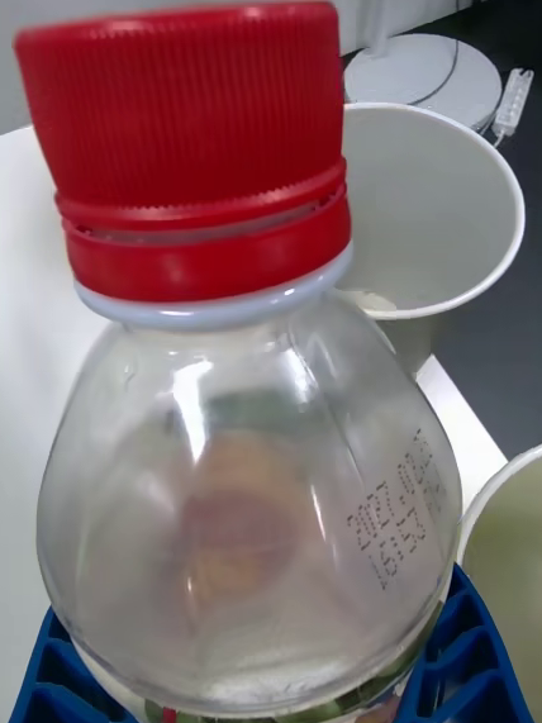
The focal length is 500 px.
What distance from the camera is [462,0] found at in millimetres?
1995

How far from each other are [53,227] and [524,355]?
1.199m

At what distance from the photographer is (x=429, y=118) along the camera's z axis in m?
0.405

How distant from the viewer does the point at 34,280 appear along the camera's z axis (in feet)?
2.102

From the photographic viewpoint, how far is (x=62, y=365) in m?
0.582

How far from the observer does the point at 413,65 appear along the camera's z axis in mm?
1881

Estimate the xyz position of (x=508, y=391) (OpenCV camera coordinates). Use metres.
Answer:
(0.622, 0.080, 1.300)

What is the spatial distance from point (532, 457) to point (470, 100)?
187.3cm

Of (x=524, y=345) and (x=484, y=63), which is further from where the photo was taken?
(x=484, y=63)

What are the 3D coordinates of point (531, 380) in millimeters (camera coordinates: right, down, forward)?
(688, 50, 1311)

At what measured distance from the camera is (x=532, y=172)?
1.656 metres

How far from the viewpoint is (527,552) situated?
438 mm

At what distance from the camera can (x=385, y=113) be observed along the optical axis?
414mm

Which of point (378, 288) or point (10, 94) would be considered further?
point (10, 94)

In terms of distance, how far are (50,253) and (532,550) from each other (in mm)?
651

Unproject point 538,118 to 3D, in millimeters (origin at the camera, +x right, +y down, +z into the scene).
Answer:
(949, -863, 1775)

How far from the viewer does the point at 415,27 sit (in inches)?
78.80

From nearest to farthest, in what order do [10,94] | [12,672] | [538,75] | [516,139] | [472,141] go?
[472,141]
[12,672]
[10,94]
[516,139]
[538,75]

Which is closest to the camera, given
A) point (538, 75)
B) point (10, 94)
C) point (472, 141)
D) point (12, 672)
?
point (472, 141)

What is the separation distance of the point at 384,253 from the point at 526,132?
158.7 cm

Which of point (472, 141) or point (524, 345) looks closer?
point (472, 141)

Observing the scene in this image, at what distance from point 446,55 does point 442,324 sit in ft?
6.554

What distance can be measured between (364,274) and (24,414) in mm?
416
